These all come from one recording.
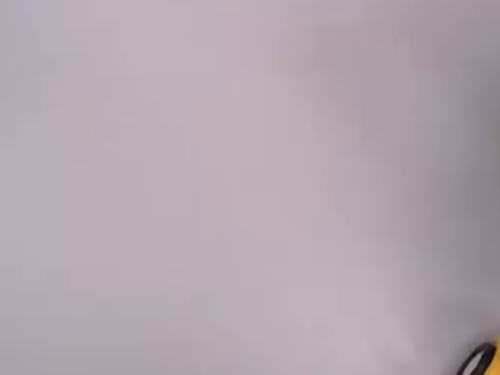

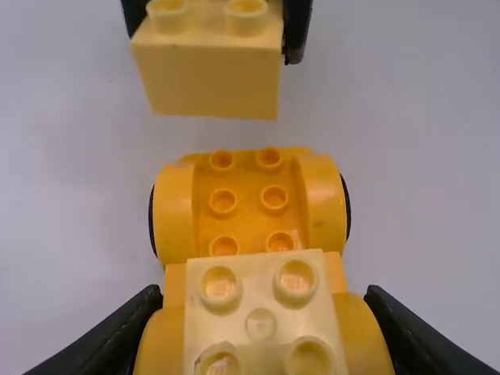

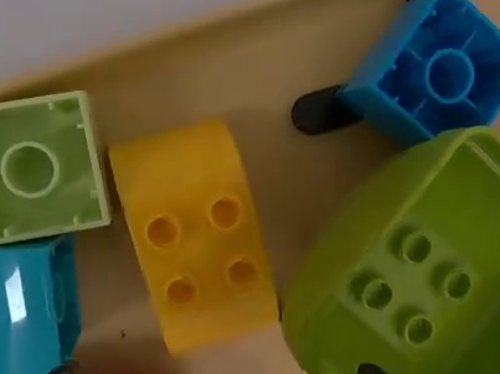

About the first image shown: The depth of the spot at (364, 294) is 0.298 m.
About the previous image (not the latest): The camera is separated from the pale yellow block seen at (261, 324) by 0.066 m.
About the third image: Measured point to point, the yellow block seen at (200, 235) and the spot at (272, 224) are 0.031 m apart.
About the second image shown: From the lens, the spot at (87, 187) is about 0.131 m away.
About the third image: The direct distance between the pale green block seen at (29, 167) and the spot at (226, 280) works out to 0.057 m.
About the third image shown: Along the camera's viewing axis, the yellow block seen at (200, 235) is 0.123 m out.
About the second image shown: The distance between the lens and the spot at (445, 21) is 0.194 m.
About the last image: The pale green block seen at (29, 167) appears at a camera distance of 0.115 m.
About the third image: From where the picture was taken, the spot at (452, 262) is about 0.138 m away.
